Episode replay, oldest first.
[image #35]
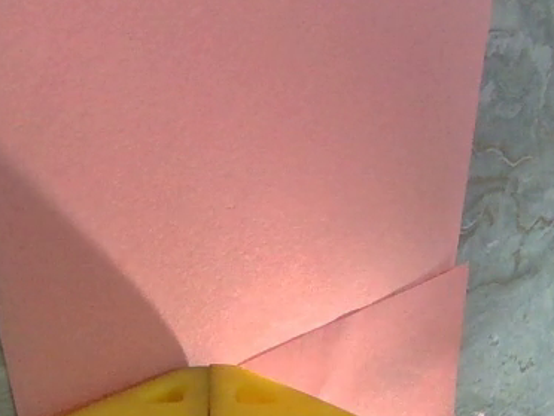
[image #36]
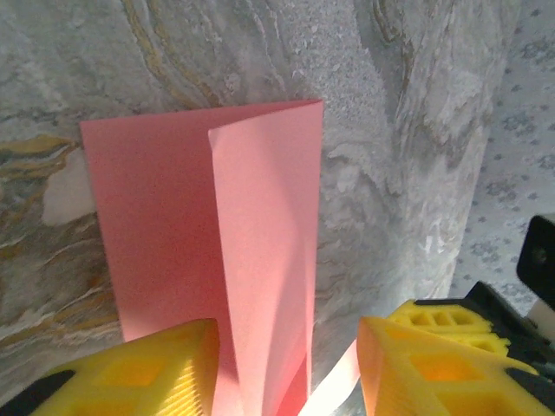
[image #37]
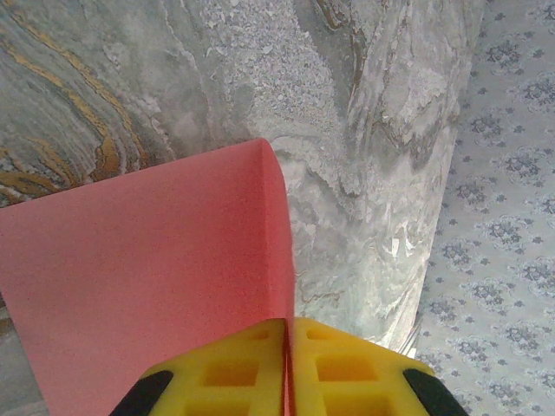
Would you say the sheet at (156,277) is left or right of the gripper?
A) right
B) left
B

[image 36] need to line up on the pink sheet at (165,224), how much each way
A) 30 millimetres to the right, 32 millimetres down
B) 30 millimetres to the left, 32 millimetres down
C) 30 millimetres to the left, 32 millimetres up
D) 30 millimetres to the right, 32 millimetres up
C

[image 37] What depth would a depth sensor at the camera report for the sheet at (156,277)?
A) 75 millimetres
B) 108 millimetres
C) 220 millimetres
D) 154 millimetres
B

